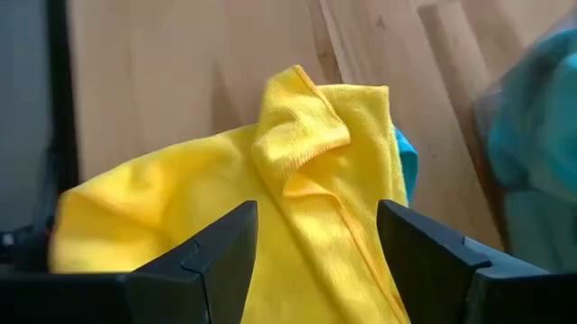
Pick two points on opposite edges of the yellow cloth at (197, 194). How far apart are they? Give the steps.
Actual size ≈ 22.8 cm
Opposite edges: (65, 194), (405, 194)
Size in the image = 405 − 65 = 340 px
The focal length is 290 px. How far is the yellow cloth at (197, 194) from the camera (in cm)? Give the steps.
Distance from the camera = focal length × actual size / size in the image = 290 × 22.8 / 340 = 19.4 cm
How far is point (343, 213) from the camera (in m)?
0.197
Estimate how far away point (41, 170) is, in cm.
23.6
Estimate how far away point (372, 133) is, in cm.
21.1
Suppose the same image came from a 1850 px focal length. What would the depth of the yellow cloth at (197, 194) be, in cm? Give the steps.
Distance from the camera = focal length × actual size / size in the image = 1850 × 22.8 / 340 = 124.1 cm
